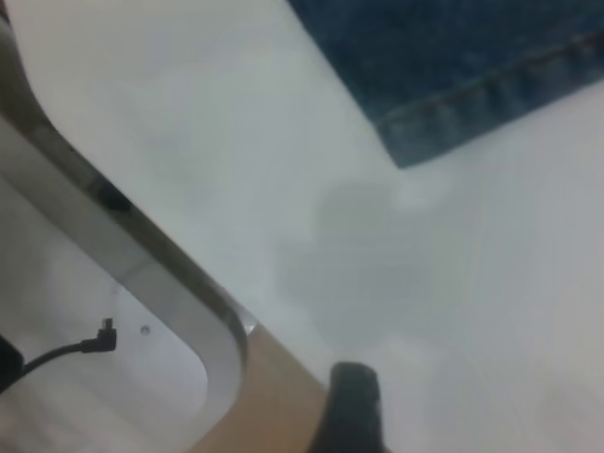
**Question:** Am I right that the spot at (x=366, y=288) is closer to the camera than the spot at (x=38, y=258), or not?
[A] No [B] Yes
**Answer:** [B] Yes

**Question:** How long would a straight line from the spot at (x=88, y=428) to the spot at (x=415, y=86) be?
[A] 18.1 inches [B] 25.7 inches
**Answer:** [A] 18.1 inches

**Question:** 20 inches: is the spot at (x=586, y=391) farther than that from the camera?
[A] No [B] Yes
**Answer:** [A] No

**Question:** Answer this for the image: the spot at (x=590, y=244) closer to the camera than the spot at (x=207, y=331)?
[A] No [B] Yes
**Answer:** [B] Yes

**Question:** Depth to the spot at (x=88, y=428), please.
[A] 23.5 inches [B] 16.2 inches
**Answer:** [A] 23.5 inches

